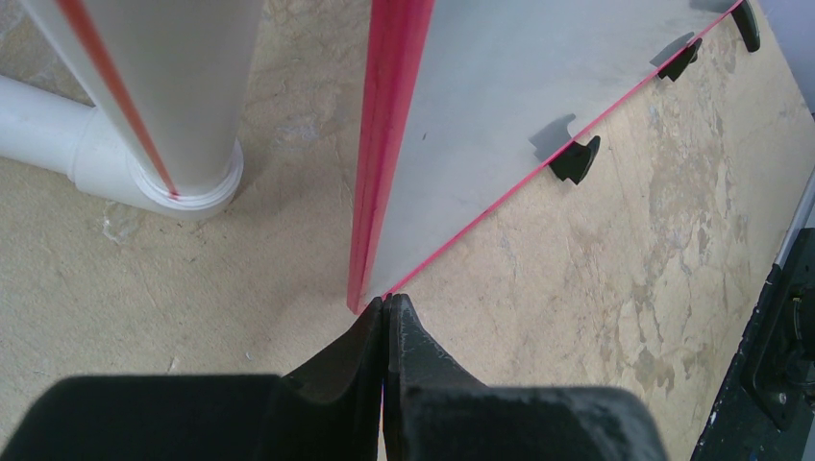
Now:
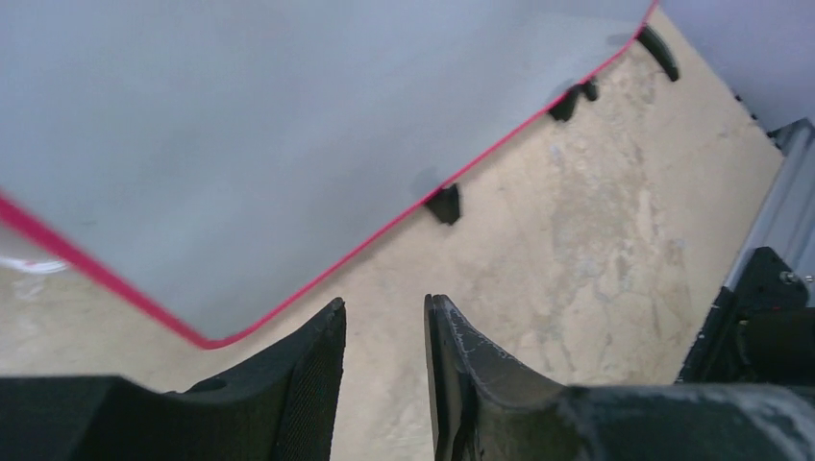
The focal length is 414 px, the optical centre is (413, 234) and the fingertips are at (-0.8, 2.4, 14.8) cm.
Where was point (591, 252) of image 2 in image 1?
[679, 222]
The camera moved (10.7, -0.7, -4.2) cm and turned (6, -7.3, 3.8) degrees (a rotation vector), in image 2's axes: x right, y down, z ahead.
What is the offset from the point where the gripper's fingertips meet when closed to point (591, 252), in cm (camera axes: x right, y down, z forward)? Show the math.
Match in image 1: (679, 222)
Lens distortion: small
With the camera's turn undone = (679, 222) rotated by (-6, 7.3, -3.8) degrees = (761, 245)
Disparity in x = 761 - 591 = 170 px
Pixels from centre = 761 - 413 = 348 px
Depth = (focal length * move right - pixels from centre * move ahead) / disparity = (414 * 10.7 - 348 * (-4.2)) / 170 = (4429.8 - (-1461.6)) / 170 = 5891.4 / 170 = 34.7 cm
Right of the camera = (x - centre x) * depth / focal length = (591 - 413) * 34.7 / 414 = 14.9 cm
Down from the camera = (y - centre y) * depth / focal length = (252 - 234) * 34.7 / 414 = 1.5 cm
Offset = (right, down, depth) - fingertips = (14.9, 1.5, 34.7) - (-0.8, 2.4, 14.8) = (15.7, -0.9, 19.9) cm
Between the fingers? no
